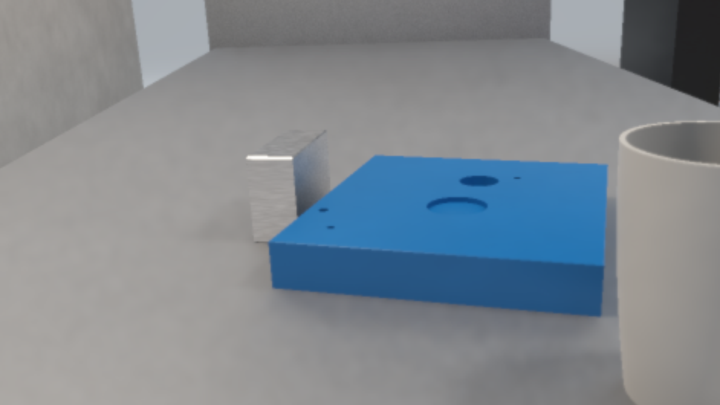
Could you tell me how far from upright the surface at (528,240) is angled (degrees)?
Approx. 90°

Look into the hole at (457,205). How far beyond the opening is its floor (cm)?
Approx. 0.3 centimeters

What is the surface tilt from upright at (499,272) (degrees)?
Approx. 0°

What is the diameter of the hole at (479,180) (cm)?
Approx. 2.4 centimeters

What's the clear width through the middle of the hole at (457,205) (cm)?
Approx. 3.3 centimeters

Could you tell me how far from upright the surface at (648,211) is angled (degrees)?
Approx. 2°

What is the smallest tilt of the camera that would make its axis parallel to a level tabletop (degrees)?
Approx. 17°

